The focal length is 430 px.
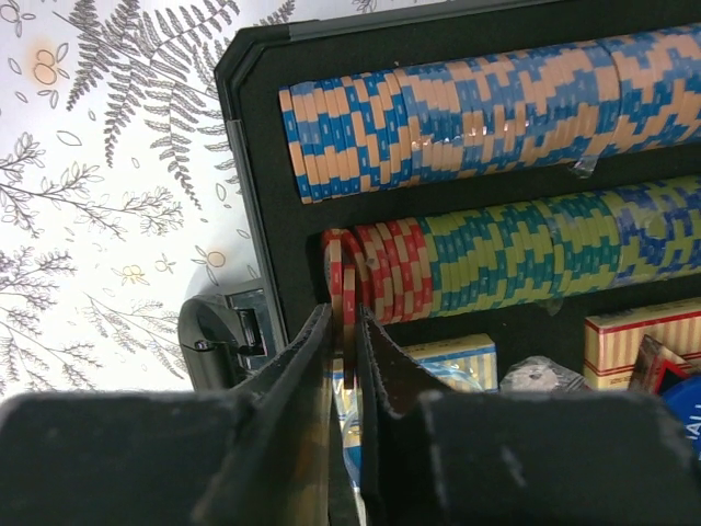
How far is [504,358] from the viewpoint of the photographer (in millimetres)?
176

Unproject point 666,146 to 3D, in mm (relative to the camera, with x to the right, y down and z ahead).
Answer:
(112, -42, 150)

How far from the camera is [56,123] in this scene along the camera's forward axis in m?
0.188

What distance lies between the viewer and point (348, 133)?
0.131m

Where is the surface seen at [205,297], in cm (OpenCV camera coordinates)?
(-6.5, 1.5, 19.4)

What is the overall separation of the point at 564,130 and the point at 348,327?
0.092m

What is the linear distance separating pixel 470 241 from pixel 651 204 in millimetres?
66

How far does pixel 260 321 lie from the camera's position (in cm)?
16.9

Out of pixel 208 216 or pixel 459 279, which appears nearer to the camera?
pixel 459 279

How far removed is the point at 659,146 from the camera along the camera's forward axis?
149 mm

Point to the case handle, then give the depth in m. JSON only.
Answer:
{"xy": [214, 340], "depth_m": 0.197}

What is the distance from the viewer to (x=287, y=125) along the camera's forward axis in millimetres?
130

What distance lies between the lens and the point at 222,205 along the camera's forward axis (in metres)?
0.203

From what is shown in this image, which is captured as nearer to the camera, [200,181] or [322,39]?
[322,39]

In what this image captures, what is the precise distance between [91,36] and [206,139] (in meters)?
0.060

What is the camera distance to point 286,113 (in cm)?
13.1

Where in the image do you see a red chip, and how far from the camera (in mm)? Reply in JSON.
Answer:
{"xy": [348, 290], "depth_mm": 134}

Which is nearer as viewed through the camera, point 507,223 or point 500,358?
point 507,223

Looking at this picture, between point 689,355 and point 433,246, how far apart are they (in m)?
0.122

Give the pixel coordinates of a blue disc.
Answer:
[685, 411]
